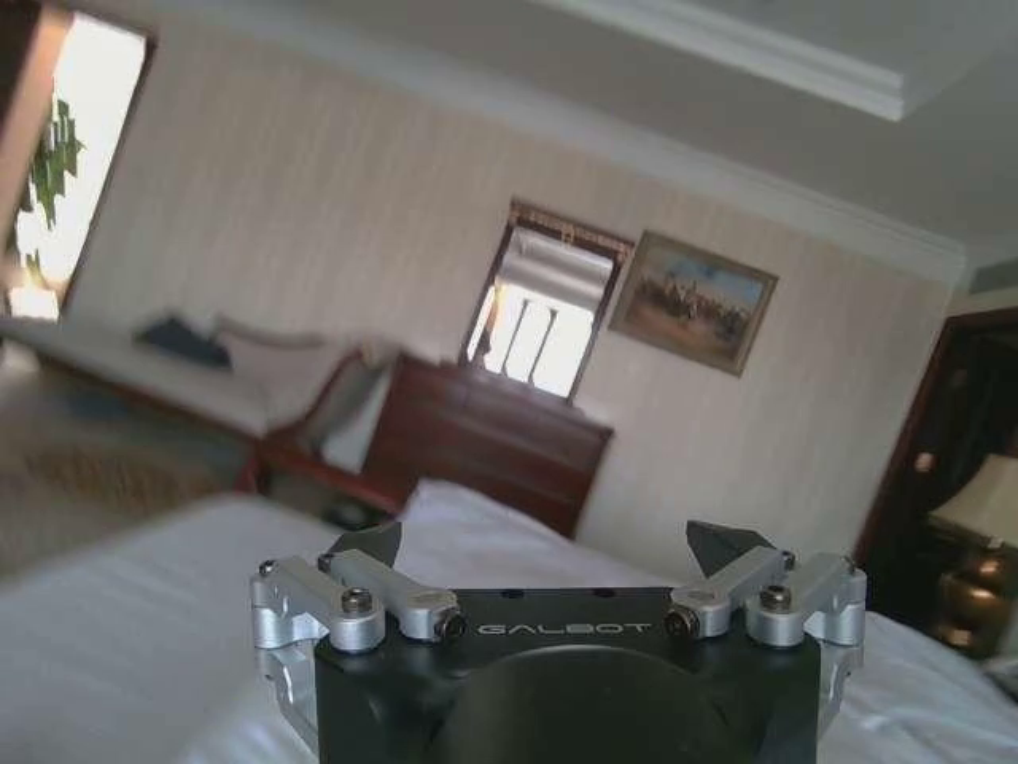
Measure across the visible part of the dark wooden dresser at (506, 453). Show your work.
True span ~ 110.3 cm
Edges: (381, 414), (592, 480)
Apparent span = sqrt((592 - 381)**2 + (480 - 414)**2) = 221 px
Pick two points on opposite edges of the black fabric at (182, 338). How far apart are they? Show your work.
True span ~ 42.8 cm
Edges: (147, 326), (227, 355)
Apparent span = sqrt((227 - 147)**2 + (355 - 326)**2) = 85 px
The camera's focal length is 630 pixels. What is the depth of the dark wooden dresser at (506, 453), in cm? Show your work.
Depth = focal length * true span / apparent span = 630 * 110.3 / 221 = 314.4 cm
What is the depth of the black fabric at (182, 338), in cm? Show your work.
Depth = focal length * true span / apparent span = 630 * 42.8 / 85 = 317.2 cm
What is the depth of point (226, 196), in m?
3.616
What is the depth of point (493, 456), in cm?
313.9
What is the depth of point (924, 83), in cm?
234.7
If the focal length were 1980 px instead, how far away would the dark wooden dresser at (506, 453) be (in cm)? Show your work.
Depth = focal length * true span / apparent span = 1980 * 110.3 / 221 = 988.2 cm
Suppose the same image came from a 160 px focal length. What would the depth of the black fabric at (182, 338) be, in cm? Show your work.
Depth = focal length * true span / apparent span = 160 * 42.8 / 85 = 80.6 cm
